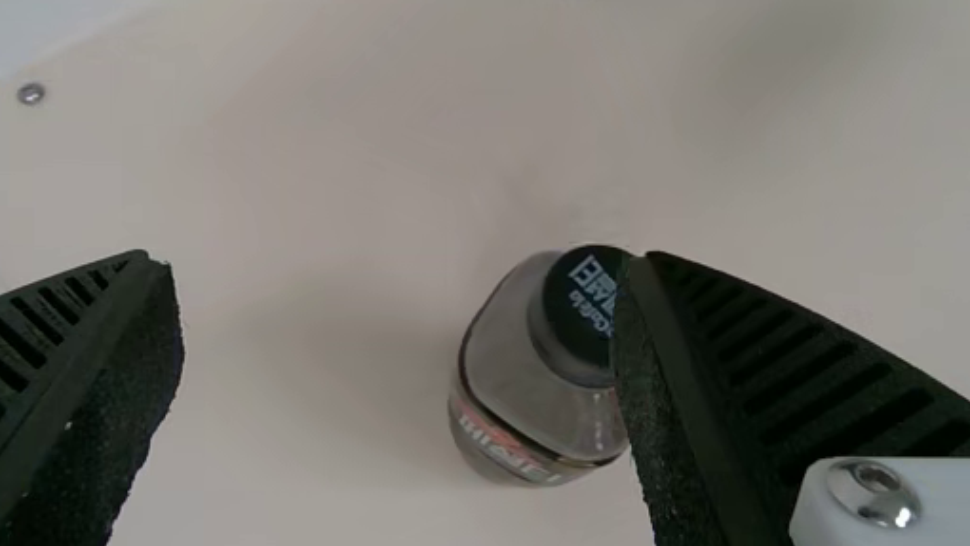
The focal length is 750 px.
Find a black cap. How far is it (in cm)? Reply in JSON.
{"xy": [581, 284], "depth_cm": 21.6}
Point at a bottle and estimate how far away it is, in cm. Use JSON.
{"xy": [533, 411], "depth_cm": 23.5}
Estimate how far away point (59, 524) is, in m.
0.080
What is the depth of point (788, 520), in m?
0.069
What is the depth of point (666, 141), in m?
0.439
